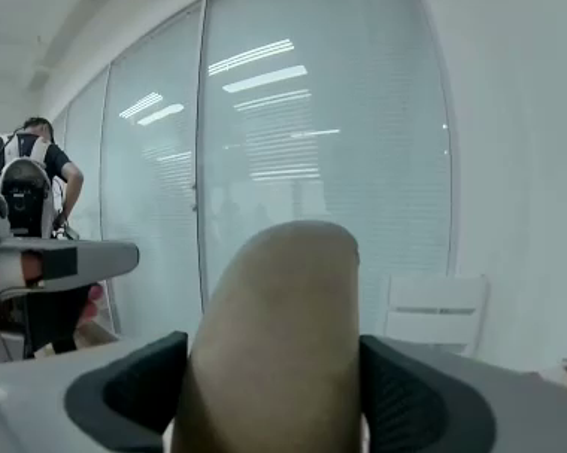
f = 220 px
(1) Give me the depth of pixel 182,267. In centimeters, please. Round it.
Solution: 113 cm
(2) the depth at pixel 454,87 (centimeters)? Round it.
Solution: 59 cm
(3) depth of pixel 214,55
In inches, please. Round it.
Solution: 37 in
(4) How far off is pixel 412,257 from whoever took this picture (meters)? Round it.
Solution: 0.72 m
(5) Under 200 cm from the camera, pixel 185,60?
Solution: yes
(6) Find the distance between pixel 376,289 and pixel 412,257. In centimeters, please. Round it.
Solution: 17 cm
